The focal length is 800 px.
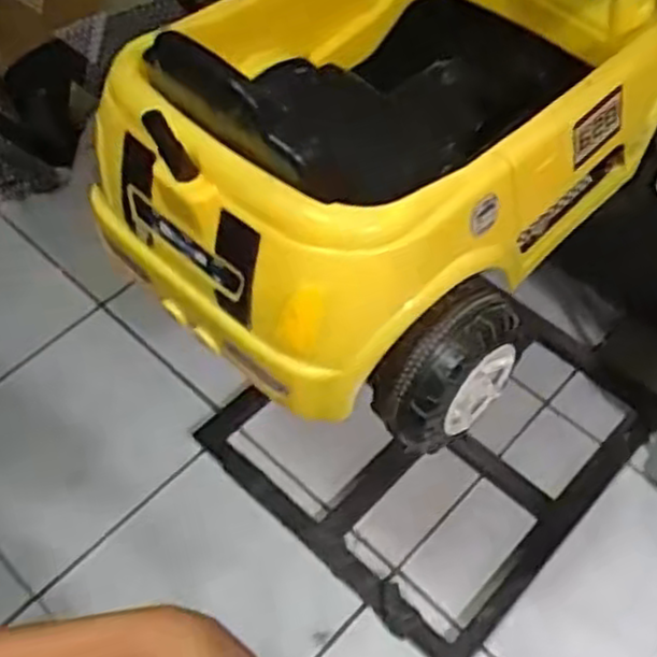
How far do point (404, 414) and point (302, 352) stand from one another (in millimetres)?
105

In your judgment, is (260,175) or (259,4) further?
(259,4)

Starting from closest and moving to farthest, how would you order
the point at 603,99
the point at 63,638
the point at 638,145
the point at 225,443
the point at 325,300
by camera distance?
the point at 63,638
the point at 325,300
the point at 603,99
the point at 638,145
the point at 225,443

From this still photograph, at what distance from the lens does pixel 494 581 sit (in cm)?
127.0

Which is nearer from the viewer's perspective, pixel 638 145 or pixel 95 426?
pixel 638 145

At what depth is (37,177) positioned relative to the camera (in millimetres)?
1864

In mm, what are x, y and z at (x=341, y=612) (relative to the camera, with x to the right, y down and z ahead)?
(29, 439, 1277)

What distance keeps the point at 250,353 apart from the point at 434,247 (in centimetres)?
18.9

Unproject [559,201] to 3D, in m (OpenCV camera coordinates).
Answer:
(0.218, -0.120, 0.722)

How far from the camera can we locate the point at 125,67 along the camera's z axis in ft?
2.35

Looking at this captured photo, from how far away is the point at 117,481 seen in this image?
5.043 feet

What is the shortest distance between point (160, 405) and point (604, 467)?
82.3 centimetres

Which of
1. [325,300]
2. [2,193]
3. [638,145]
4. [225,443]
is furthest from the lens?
[2,193]

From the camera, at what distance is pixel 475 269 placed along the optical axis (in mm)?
651

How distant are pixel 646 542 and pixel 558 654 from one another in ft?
0.74

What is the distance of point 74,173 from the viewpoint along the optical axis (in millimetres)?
1859

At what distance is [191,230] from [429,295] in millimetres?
197

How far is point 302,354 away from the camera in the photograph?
2.147 feet

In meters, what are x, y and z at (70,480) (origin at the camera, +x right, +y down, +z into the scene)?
(-0.450, 0.270, 1.565)

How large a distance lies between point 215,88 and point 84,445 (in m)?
1.12

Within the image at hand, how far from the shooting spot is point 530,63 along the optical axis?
94.6cm

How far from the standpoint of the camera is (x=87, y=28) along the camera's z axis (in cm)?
189.9

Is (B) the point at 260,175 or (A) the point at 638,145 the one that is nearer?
(B) the point at 260,175
